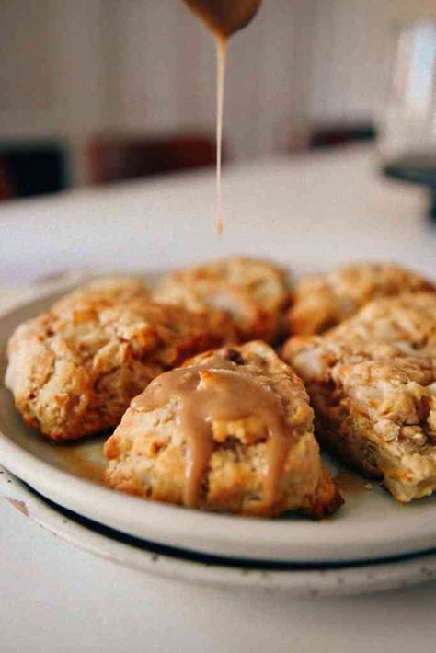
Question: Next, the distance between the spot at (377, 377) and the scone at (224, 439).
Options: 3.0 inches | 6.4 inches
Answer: 3.0 inches

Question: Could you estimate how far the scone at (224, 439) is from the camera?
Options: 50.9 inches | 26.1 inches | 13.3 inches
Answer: 13.3 inches

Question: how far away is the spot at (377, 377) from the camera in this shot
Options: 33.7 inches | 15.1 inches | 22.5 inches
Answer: 15.1 inches

